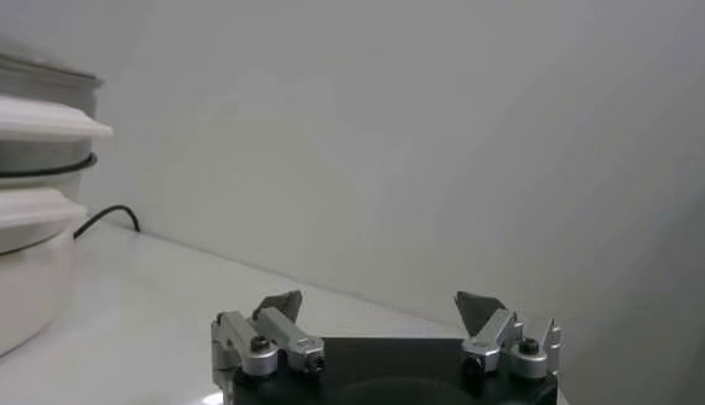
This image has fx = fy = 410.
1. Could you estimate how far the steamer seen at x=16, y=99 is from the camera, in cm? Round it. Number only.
25
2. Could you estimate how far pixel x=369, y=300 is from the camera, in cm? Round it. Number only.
60
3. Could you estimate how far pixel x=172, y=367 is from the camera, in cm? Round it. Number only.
33
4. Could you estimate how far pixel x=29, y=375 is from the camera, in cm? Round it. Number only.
29
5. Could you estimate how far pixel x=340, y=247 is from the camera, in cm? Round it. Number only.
60
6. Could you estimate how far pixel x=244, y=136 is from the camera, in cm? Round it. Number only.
61
